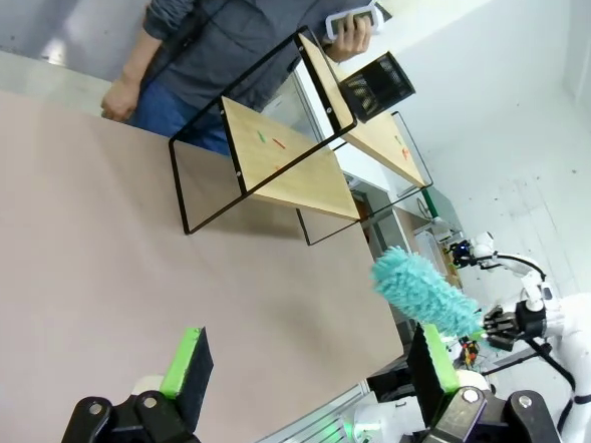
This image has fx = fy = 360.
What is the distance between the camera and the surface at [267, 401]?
about 0.604 m
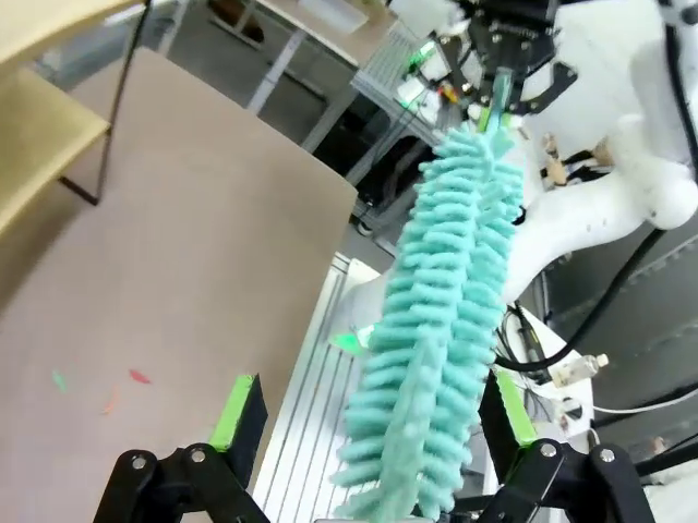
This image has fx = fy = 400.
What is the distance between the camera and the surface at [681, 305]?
about 1.838 m
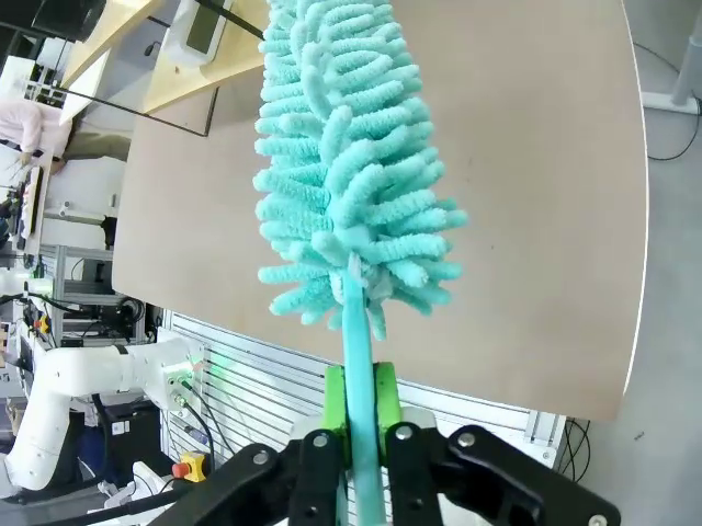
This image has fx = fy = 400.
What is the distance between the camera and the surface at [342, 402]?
about 0.118 m
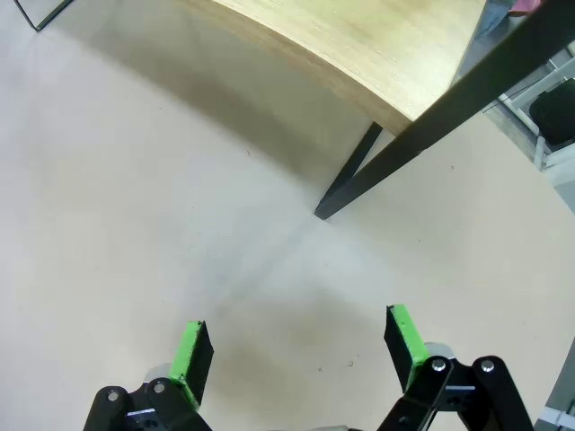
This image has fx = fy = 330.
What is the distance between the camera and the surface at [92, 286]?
about 0.229 m
